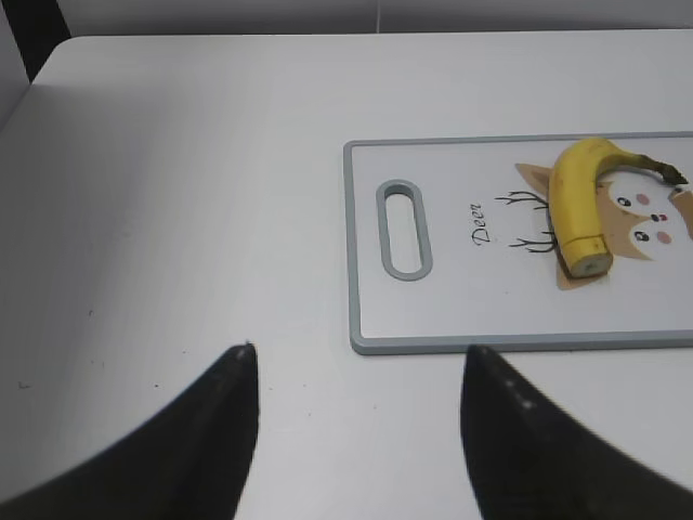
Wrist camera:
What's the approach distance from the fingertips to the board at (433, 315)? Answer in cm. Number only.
25.4
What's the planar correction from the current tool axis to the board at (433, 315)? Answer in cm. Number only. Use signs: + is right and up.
[5.9, -11.9]
